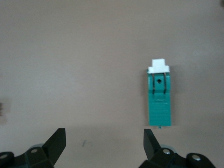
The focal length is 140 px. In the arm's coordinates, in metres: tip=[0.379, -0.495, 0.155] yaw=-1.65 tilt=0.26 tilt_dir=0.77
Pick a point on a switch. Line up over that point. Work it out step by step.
Switch: pixel (160, 96)
Spot straight below the gripper: (122, 116)
Offset right in the picture ≈ 0.082 m
Offset up in the picture ≈ 0.048 m
Picture right, in the arm's axes = (cos(yaw), sin(yaw)) = (cos(-1.65), sin(-1.65)) = (-0.079, -0.997)
Picture up, in the arm's axes = (-sin(yaw), cos(yaw)) = (0.997, -0.079)
Move = offset right · picture right + offset up · picture up = 0.082 · (-0.079, -0.997) + 0.048 · (0.997, -0.079) = (0.041, -0.086) m
Target = tip + move = (0.379, -0.495) + (0.041, -0.086) = (0.420, -0.581) m
Distance to move = √(0.041² + (-0.086)²) = 0.095 m
Lined up to begin with (within 0.02 m)? 0.095 ≥ 0.02, so no
